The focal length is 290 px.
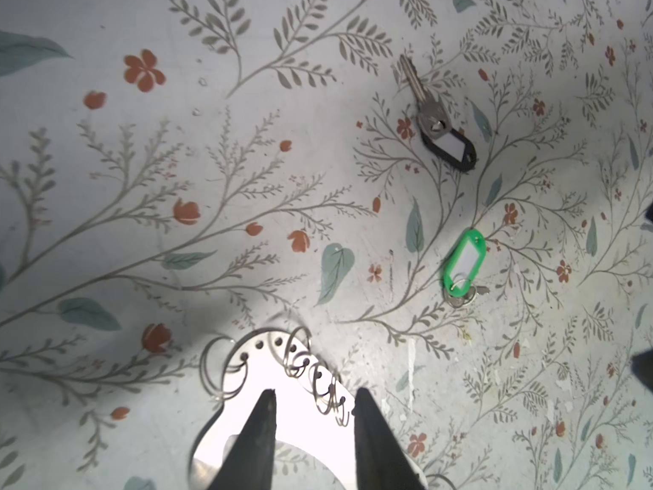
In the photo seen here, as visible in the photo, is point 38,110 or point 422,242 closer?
point 38,110

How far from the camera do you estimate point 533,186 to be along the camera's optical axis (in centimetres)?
23.1

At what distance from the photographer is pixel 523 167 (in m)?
0.23

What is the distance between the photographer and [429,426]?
0.18 metres

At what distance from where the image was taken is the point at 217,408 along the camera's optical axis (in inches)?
5.19

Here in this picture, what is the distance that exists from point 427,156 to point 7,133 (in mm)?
206

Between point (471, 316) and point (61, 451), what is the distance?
0.22 m

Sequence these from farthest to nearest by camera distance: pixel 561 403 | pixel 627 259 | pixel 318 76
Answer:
pixel 627 259
pixel 561 403
pixel 318 76

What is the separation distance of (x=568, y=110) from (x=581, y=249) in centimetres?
11.2

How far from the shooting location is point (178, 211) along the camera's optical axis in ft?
0.42

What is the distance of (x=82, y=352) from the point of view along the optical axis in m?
0.11

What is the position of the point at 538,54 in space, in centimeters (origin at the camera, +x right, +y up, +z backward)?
(17.2, 14.5, -23.9)

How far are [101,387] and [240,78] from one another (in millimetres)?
143

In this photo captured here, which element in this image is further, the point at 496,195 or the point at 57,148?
the point at 496,195

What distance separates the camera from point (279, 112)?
14.8 cm

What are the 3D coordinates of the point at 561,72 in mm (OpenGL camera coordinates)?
(200, 138, -251)

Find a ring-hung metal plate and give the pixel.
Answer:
[262, 362]

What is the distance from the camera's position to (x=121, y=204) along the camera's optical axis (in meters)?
0.12
